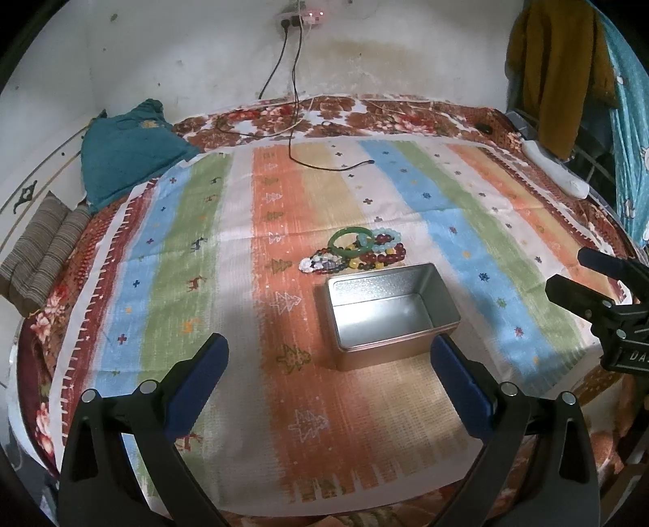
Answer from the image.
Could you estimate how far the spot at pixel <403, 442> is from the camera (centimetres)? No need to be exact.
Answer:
21 cm
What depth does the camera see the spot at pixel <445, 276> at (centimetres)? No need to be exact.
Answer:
37 cm
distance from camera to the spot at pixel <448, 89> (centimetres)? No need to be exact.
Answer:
91 cm
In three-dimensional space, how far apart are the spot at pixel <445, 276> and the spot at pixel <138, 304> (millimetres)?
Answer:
508 mm
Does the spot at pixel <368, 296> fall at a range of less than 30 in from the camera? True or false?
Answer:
true
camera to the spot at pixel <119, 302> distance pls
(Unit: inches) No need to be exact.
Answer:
13 in
